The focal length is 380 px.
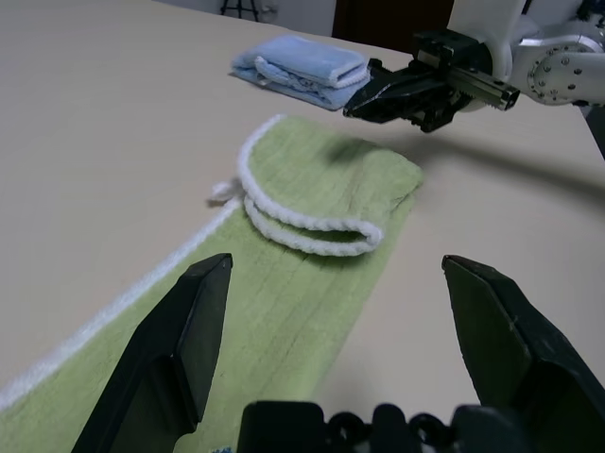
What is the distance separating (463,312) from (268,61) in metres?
0.34

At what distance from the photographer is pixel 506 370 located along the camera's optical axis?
79mm

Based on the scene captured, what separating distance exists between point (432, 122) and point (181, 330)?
0.24 meters

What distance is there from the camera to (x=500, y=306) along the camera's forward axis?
85 millimetres

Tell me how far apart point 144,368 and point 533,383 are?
0.246 ft

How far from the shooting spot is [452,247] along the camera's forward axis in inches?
9.45

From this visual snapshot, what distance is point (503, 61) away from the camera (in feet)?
0.84

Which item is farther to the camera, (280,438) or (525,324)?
(525,324)

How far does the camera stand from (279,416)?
5.9cm

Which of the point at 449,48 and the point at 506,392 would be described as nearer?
the point at 506,392

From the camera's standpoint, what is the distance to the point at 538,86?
0.27 meters

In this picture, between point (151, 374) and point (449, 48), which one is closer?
point (151, 374)

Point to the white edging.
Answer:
(303,224)

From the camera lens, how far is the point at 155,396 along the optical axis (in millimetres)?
76

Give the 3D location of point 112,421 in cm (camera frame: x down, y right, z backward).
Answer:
(3.1, -3.1, -6.2)

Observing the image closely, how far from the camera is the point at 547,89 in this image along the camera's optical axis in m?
0.27

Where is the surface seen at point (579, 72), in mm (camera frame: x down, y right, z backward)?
(-109, 188, -253)
